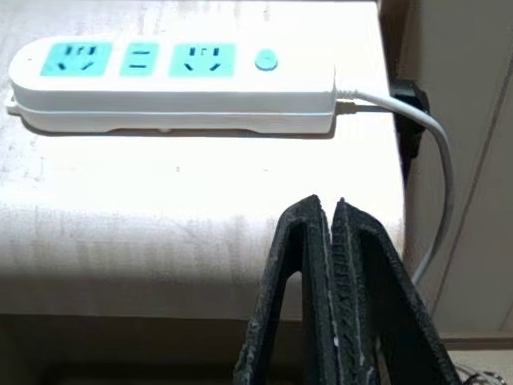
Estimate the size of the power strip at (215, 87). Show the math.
Real size ≈ 15.8 cm
Edges: (11, 83), (335, 90)
Apparent size = √((335 - 11)² + (90 - 83)²) = 324 px
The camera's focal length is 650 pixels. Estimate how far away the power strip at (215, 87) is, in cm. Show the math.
Distance from the camera = focal length × real size / apparent size = 650 × 15.8 / 324 = 31.7 cm
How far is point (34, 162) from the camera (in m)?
0.311
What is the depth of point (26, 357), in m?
1.019
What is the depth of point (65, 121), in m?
0.320
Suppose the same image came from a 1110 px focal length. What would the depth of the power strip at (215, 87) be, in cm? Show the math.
Distance from the camera = focal length × real size / apparent size = 1110 × 15.8 / 324 = 54.1 cm
